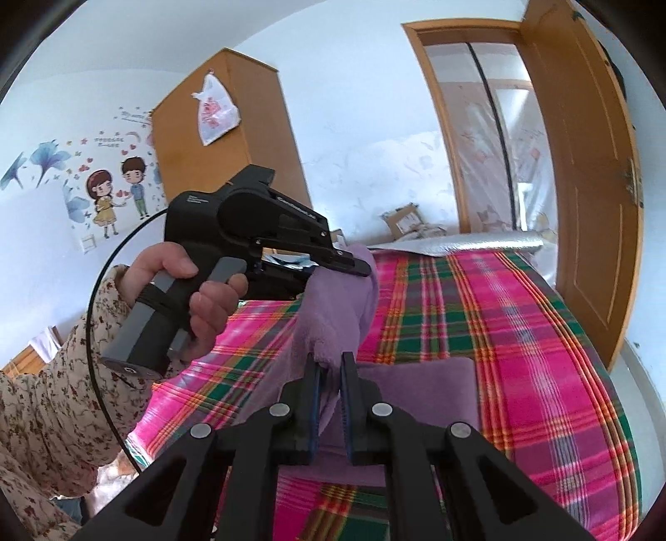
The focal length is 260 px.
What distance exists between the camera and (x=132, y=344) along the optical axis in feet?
0.359

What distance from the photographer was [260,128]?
1.171 m

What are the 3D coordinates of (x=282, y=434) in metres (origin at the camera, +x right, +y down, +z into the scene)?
(-0.016, 0.047, 0.073)

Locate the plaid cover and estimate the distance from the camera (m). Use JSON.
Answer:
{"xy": [520, 333], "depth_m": 0.296}

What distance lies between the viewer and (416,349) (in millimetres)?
345

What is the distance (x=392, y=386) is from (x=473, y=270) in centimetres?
42.0

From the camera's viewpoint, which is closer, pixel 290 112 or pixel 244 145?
pixel 244 145

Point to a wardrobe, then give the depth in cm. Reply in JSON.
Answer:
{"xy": [233, 137], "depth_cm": 106.7}

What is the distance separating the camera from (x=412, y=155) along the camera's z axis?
1.309 meters

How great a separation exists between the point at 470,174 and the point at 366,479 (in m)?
1.830

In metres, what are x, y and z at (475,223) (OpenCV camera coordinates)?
(1.027, -0.488, 1.554)

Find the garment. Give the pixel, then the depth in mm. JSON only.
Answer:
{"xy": [424, 387], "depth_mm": 240}

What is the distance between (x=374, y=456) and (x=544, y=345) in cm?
33.6

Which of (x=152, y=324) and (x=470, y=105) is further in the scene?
(x=470, y=105)

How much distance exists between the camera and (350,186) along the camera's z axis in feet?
5.078

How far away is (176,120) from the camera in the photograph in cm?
109.9

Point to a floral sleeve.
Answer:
(54, 374)

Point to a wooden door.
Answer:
(590, 187)

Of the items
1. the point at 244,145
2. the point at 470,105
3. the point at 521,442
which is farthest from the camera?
the point at 470,105

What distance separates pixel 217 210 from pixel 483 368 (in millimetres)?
327

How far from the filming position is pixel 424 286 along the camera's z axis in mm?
529

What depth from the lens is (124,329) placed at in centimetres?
11.0
